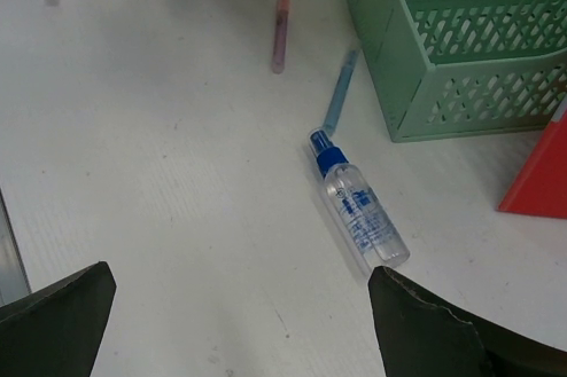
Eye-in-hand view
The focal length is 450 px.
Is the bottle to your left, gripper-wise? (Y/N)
N
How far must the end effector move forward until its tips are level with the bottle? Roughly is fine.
12 cm
